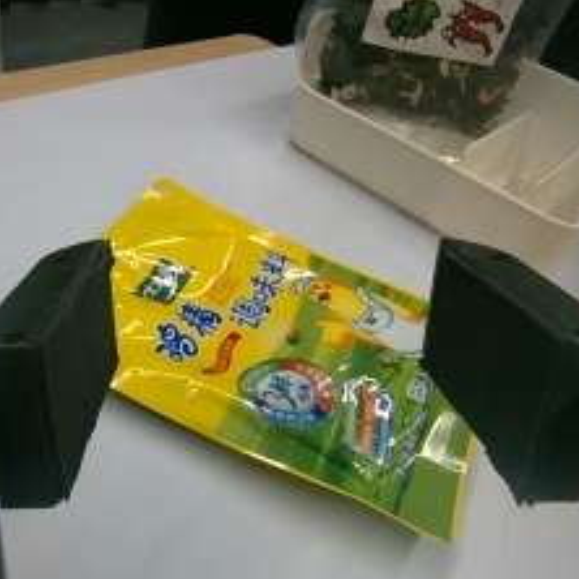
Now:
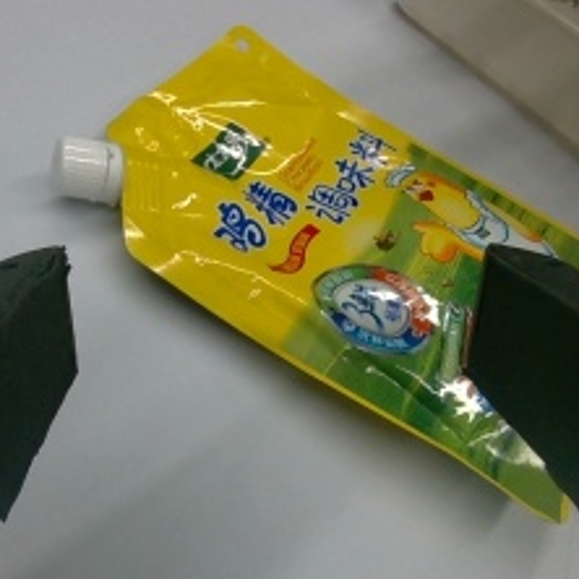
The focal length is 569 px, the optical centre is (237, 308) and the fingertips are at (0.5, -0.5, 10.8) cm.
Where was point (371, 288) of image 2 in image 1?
[285, 376]
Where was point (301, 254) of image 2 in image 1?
[227, 357]
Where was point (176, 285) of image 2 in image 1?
[128, 395]
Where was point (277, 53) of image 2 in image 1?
[195, 196]
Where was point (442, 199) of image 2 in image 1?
[337, 298]
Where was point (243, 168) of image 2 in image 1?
[175, 293]
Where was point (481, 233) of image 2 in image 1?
[370, 321]
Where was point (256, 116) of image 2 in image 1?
[181, 249]
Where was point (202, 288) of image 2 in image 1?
[149, 395]
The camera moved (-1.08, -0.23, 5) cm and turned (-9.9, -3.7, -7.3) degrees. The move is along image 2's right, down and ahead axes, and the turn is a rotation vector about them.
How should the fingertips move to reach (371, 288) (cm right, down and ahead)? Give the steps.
Same point in image 1: (285, 376)
Lens distortion: small
With the camera's turn undone = (285, 376) rotated by (9.9, 3.7, 7.3) degrees = (319, 286)
Shift in x = 319 - 371 = -52 px
Pixels from centre = 319 - 237 = 82 px
Depth = (focal length * move right - pixels from centre * move ahead) / shift = (569 * (-1.08) - 82 * 5) / (-52) = (-614.52 - 410) / (-52) = -1024.52 / (-52) = 19.7 cm
Right of the camera = (x - centre x) * depth / focal length = (371 - 237) * 19.7 / 569 = 4.6 cm
Down from the camera = (y - centre y) * depth / focal length = (288 - 308) * 19.7 / 569 = -0.7 cm
Offset = (right, down, depth) - fingertips = (4.6, -0.7, 19.7) - (0.5, -0.5, 10.8) = (4.1, -0.2, 8.9) cm
Is that point where the fingertips would close? no
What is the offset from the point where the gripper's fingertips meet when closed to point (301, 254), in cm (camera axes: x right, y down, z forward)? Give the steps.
Same point in image 1: (227, 357)
Lens distortion: small
With the camera's turn undone = (227, 357) rotated by (9.9, 3.7, 7.3) degrees = (264, 259)
Shift in x = 264 - 301 = -37 px
Pixels from centre = 264 - 237 = 27 px
Depth = (focal length * move right - pixels from centre * move ahead) / shift = (569 * (-1.08) - 27 * 5) / (-37) = (-614.52 - 135) / (-37) = -749.52 / (-37) = 20.3 cm
Right of the camera = (x - centre x) * depth / focal length = (301 - 237) * 20.3 / 569 = 2.3 cm
Down from the camera = (y - centre y) * depth / focal length = (254 - 308) * 20.3 / 569 = -1.9 cm
Offset = (right, down, depth) - fingertips = (2.3, -1.9, 20.3) - (0.5, -0.5, 10.8) = (1.8, -1.4, 9.5) cm
Is that point where the fingertips would close? no
